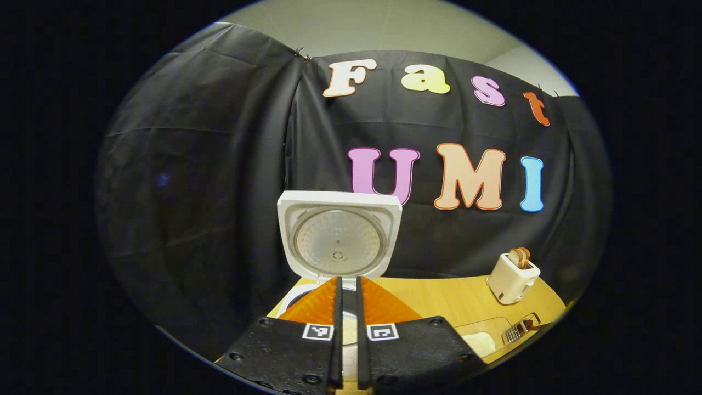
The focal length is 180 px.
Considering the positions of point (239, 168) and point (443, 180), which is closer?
point (239, 168)

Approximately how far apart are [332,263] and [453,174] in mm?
563

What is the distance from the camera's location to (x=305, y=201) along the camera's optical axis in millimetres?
279

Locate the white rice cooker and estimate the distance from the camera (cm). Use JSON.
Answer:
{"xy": [338, 241], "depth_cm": 32.5}

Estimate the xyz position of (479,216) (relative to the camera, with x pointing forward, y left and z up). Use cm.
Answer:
(57.9, -53.0, -7.8)

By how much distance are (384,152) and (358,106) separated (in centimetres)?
27.8

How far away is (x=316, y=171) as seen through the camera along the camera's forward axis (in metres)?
0.73

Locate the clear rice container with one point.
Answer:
(482, 340)

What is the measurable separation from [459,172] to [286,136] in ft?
2.44

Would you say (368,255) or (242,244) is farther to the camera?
(242,244)

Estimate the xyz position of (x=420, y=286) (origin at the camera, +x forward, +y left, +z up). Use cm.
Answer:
(55.4, -26.3, -37.2)

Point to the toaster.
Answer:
(513, 277)

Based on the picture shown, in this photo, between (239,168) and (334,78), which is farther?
(334,78)

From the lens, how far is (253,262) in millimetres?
601

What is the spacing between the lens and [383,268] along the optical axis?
347 millimetres

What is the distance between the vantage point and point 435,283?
1.843ft

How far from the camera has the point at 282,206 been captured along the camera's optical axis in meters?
0.28

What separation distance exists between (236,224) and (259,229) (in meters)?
0.11

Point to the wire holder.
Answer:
[521, 328]

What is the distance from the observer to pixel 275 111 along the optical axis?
614mm

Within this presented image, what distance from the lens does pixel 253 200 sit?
0.60 m
